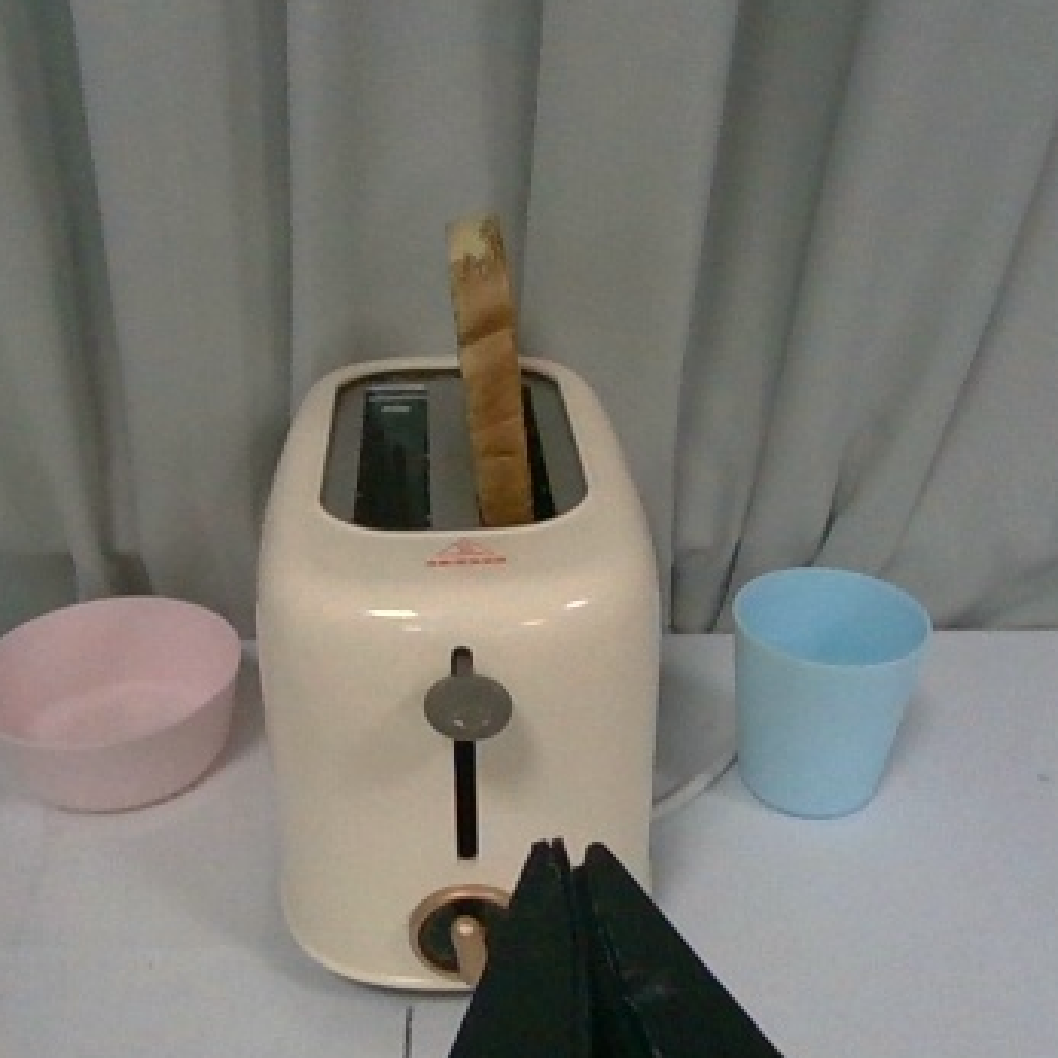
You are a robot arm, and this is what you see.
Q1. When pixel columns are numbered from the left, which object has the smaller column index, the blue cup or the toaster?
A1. the toaster

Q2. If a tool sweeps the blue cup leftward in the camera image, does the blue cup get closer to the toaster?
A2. yes

